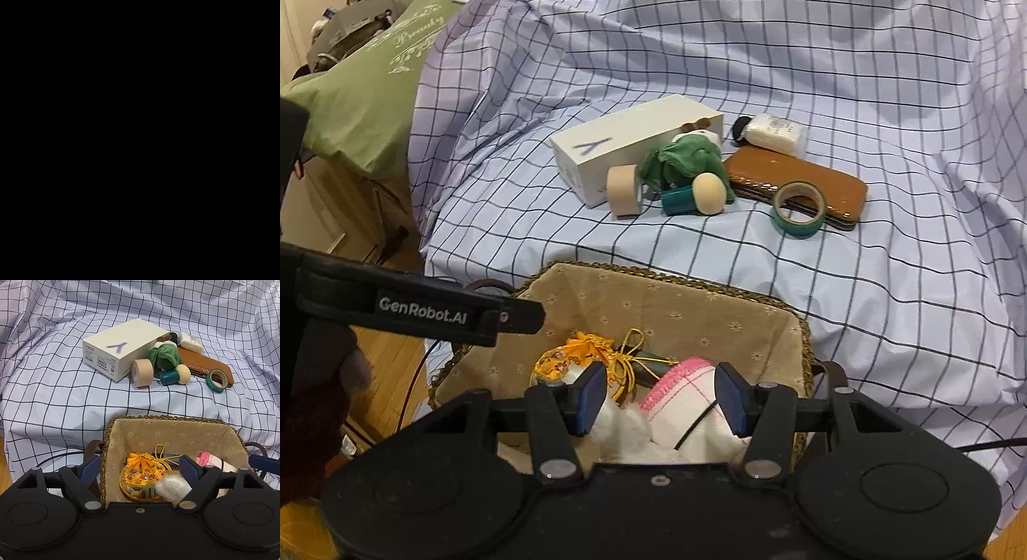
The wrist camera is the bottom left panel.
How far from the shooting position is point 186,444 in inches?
11.35

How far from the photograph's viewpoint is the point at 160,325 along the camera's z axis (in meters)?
0.440

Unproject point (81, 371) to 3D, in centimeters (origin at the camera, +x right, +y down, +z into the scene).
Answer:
(-11.0, -9.3, 28.2)

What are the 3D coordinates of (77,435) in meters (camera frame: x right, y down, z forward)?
(-0.097, 0.024, 0.239)

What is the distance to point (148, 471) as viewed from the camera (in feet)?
0.770

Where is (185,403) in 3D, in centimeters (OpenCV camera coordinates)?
(8.0, -2.9, 27.7)

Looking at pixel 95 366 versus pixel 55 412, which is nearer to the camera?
pixel 55 412

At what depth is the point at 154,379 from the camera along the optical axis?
0.302 meters

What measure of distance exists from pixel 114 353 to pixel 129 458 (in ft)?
0.575

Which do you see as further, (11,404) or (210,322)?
(210,322)

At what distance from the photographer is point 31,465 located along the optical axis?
0.807 ft

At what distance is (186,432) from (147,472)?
0.099 metres

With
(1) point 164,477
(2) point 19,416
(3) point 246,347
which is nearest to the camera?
(1) point 164,477

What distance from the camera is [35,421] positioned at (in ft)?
0.736

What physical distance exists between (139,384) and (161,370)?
5.8 cm

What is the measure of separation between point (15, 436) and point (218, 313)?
0.655 meters

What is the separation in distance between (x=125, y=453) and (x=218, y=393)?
220 millimetres

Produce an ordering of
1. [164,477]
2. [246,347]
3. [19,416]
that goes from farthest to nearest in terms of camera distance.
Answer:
[246,347], [19,416], [164,477]

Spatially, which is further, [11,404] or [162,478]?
[11,404]

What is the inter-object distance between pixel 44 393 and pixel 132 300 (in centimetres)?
37.2

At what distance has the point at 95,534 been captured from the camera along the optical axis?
44 millimetres

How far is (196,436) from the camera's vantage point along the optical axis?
280mm

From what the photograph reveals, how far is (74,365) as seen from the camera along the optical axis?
28.7 cm
